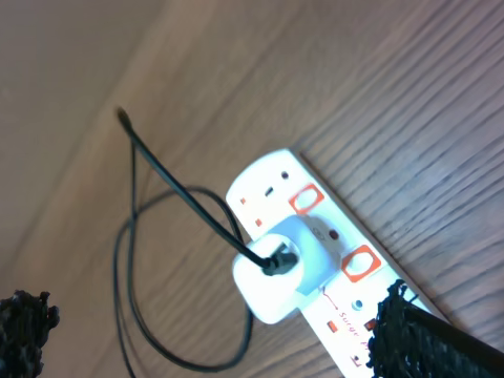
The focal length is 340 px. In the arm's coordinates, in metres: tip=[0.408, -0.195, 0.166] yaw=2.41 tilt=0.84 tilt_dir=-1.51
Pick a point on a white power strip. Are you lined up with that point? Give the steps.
White power strip: at (276, 190)
Going straight down, the gripper lands at: (365, 268)
Offset right in the image ≈ -0.061 m
Offset up in the image ≈ 0.053 m
Image right, in the arm's axes = (cos(yaw), sin(yaw)) = (cos(2.41), sin(2.41)) = (-0.744, 0.668)
Image up, in the arm's axes = (-sin(yaw), cos(yaw)) = (-0.668, -0.744)
Move = offset right * image right + offset up * image up = -0.061 * (-0.744, 0.668) + 0.053 * (-0.668, -0.744) = (0.010, -0.080) m
Goal = tip + move = (0.408, -0.195) + (0.010, -0.080) = (0.418, -0.275) m
Length of the move = sqrt(0.010^2 + (-0.080)^2) = 0.081 m
Lined up (within 0.02 m)? 0.081 >= 0.02, so no
